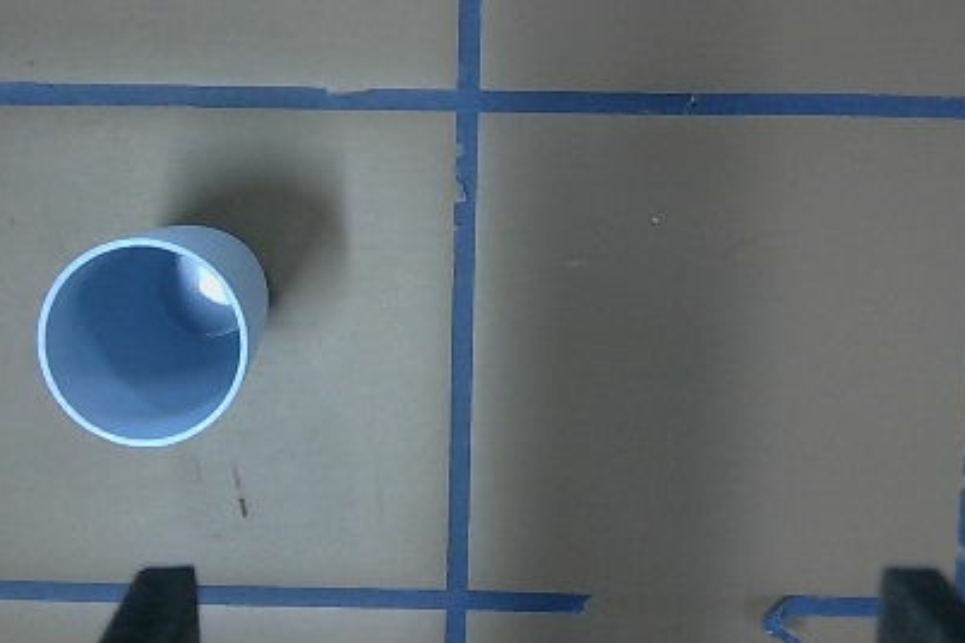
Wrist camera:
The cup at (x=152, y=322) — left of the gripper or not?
yes

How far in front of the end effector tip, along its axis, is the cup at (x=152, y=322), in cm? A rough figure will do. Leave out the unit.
34

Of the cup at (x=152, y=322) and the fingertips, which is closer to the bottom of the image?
the fingertips

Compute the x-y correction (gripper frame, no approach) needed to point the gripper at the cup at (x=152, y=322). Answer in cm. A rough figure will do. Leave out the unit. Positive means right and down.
-15, 4

